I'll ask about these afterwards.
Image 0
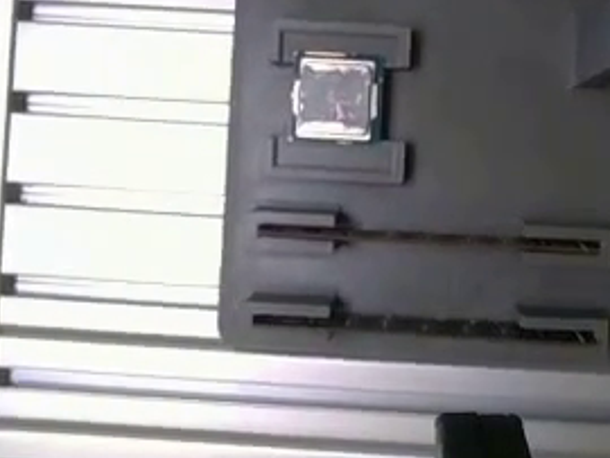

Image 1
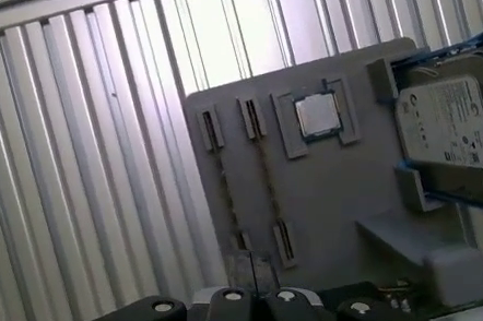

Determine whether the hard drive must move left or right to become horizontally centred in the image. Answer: left
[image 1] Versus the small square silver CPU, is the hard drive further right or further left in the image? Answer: right
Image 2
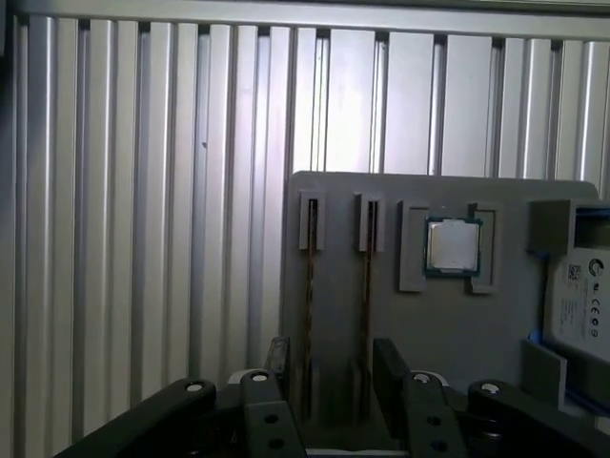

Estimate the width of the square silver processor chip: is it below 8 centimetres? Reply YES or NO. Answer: YES
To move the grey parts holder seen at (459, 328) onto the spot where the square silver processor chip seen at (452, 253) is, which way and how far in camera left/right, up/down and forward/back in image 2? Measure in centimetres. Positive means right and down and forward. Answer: -1.0, -5.1, -1.4
